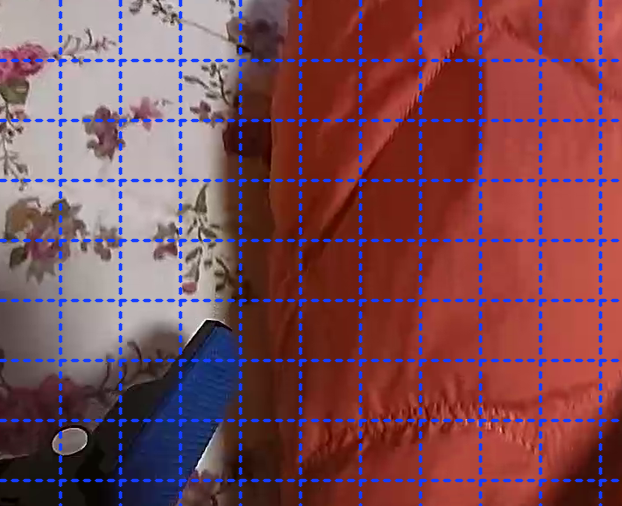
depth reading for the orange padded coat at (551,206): 0.099 m
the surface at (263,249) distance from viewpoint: 0.163 m
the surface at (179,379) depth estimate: 0.095 m
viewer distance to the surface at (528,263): 0.096 m
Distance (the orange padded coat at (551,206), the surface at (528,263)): 0.013 m
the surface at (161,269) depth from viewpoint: 0.148 m
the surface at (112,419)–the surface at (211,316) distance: 0.063 m
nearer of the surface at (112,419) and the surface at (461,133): the surface at (112,419)
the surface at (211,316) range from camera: 0.147 m
